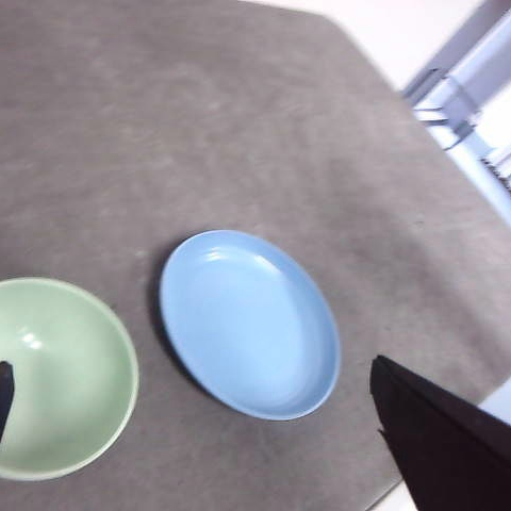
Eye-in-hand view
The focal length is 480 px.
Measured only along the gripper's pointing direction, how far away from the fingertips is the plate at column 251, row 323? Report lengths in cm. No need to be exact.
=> 33cm
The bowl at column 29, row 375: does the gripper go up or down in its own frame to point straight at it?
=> Down
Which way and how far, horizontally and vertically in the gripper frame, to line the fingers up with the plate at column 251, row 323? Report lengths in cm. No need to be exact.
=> 6cm right, 16cm down
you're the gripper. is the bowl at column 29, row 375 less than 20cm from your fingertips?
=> No
